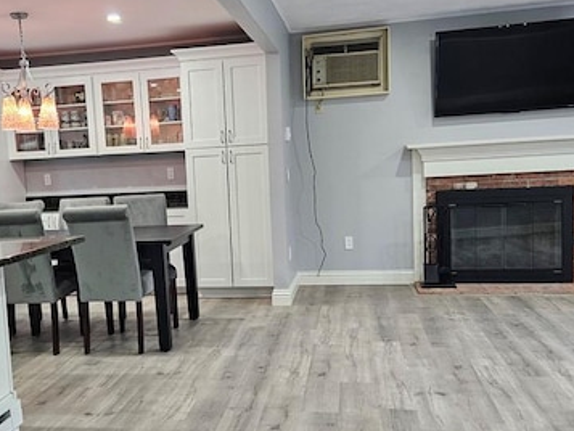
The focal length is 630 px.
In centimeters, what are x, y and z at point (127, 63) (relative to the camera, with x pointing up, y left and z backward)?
(143, 150, -586)

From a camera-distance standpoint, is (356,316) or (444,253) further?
(444,253)

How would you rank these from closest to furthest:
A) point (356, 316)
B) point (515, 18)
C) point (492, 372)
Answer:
1. point (492, 372)
2. point (356, 316)
3. point (515, 18)

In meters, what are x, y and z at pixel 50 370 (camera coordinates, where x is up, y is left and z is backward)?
(-0.94, 1.42, -3.63)

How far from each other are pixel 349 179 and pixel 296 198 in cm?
52

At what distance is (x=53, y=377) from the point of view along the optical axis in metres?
3.51

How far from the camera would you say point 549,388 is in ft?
10.7

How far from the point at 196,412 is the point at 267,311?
2.16 m

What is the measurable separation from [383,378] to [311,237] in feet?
9.09

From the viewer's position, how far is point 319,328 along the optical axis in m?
4.51

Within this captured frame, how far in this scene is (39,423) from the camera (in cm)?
283

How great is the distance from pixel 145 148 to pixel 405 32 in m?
2.58

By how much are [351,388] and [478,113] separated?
11.0 ft

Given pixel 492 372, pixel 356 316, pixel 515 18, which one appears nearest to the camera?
pixel 492 372

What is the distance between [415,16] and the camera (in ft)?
18.7

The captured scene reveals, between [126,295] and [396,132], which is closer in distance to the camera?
[126,295]

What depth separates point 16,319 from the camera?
498cm

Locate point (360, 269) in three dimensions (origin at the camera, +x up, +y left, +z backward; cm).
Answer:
(-51, -68, -608)

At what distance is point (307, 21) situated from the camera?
5534 millimetres

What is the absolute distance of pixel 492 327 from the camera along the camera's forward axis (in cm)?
444

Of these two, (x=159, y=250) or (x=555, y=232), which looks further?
(x=555, y=232)

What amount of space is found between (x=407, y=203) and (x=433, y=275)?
2.29ft

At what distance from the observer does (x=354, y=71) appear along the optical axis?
5.86 m
